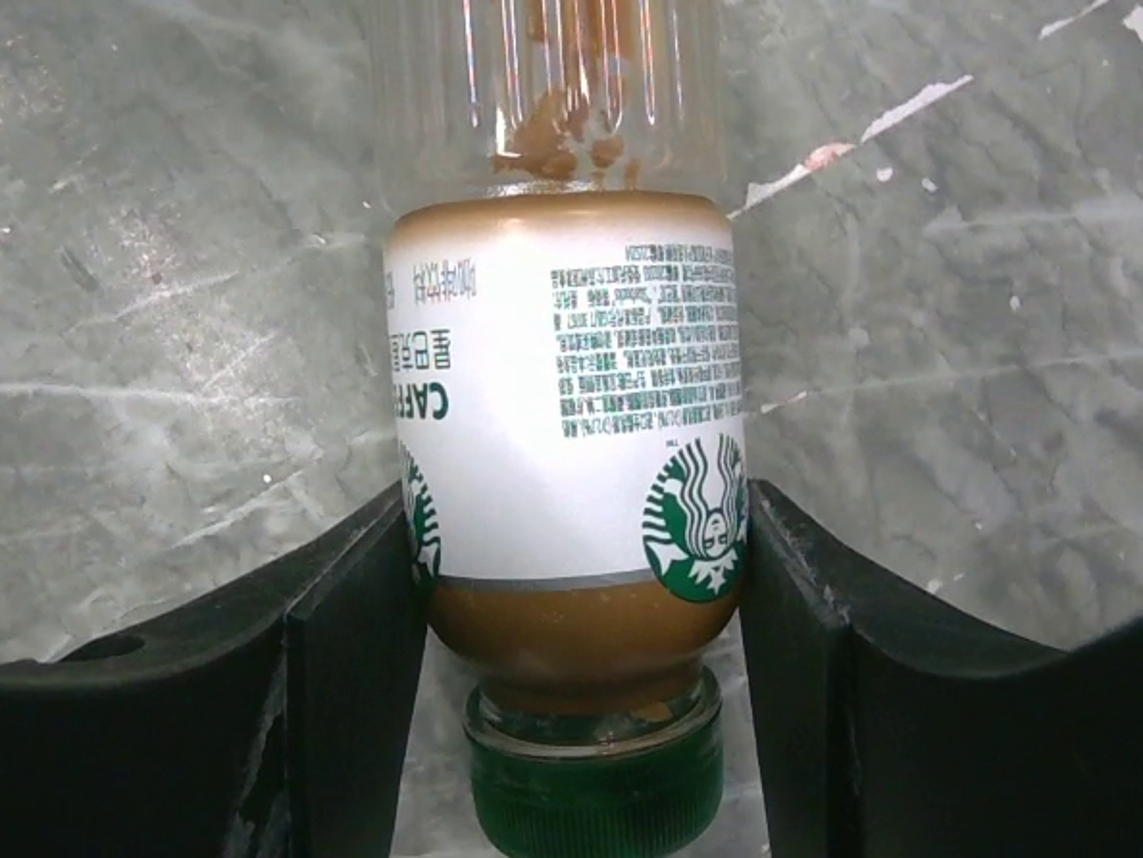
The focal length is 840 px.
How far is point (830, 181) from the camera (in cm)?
15.9
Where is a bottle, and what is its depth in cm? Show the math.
Location: (543, 31)
Edge pixels: (396, 403), (739, 380)
Size in pixels = sqrt((739 - 396)^2 + (403 - 380)^2) = 344 px
Real size: about 5.0 cm
Depth = focal length * real size / size in pixels = 840 * 5.0 / 344 = 12.2 cm
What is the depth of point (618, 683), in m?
0.12
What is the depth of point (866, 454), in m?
0.16
